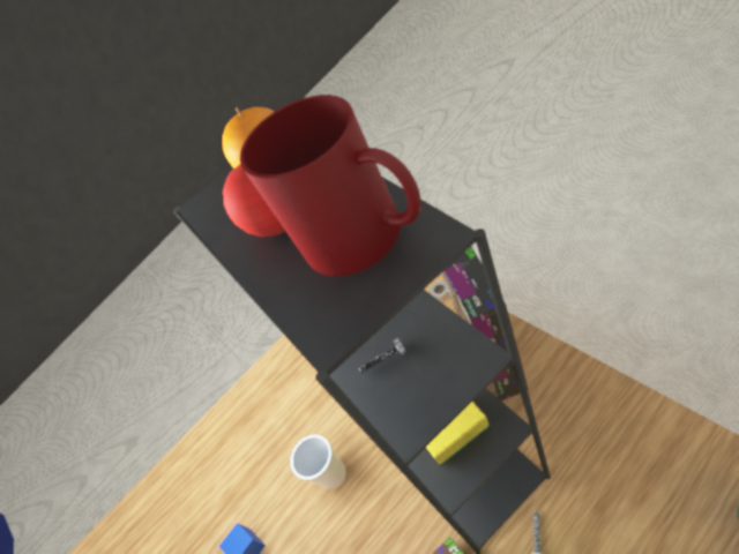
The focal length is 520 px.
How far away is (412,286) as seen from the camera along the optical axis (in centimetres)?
38.9

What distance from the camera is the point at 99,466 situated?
6.577 ft

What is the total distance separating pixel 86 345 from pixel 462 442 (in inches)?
91.42

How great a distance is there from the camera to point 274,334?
210.8 cm

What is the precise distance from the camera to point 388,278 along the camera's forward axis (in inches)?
15.84

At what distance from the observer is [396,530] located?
2.855ft

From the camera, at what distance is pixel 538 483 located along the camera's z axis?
834mm

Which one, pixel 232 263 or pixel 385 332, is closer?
pixel 232 263

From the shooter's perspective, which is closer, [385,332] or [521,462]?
[385,332]

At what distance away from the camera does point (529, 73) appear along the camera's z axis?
2569 mm

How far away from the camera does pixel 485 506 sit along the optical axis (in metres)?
0.840

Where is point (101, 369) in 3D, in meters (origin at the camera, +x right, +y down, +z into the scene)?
(-1.211, 0.419, 2.338)

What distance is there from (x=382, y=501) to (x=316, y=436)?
0.160m

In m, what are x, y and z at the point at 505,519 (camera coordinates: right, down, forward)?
(0.214, 0.384, 0.818)

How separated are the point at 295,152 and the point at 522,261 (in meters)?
1.608

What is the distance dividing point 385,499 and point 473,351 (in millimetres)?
470
